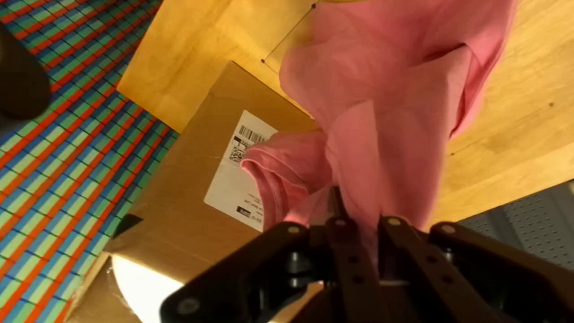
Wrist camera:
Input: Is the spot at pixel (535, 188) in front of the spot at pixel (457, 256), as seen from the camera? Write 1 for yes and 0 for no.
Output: 0
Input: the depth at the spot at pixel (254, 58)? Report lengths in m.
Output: 0.460 m
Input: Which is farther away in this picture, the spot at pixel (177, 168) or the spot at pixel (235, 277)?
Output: the spot at pixel (177, 168)
